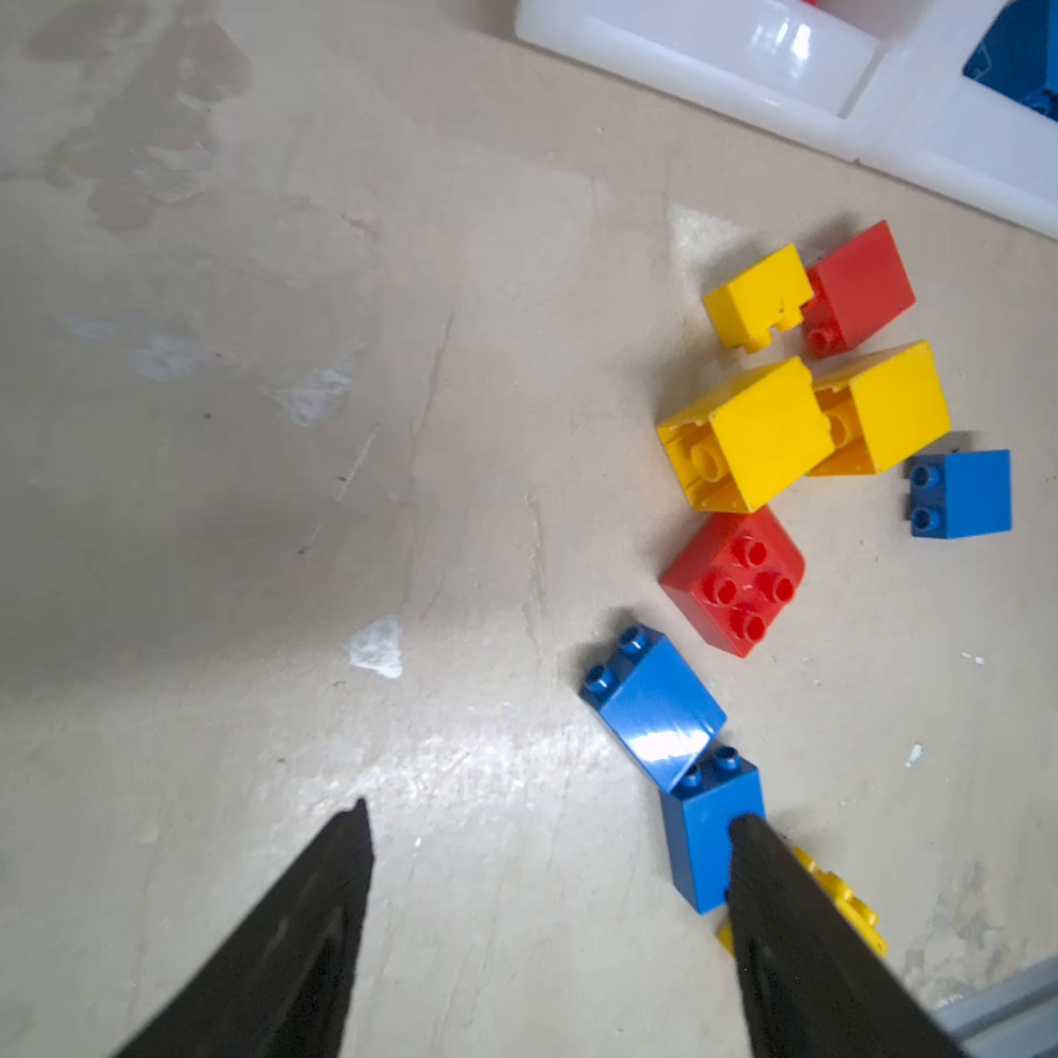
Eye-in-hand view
Query: Depth reading at the blue lego at x=648, y=696? [m]
Result: 0.188 metres
Query: Check whether the width of the blue lego at x=648, y=696 is under 0.019 metres. True or false?
Result: false
Query: Give me the depth of the blue brick at x=718, y=791. [m]
Result: 0.199 metres
Query: Depth estimate for the red lego at x=731, y=582, please. [m]
Result: 0.191 metres
Query: Could you tell me how far apart the red lego at x=731, y=582 and the blue brick at x=718, y=791 really are? [m]
Result: 0.067 metres
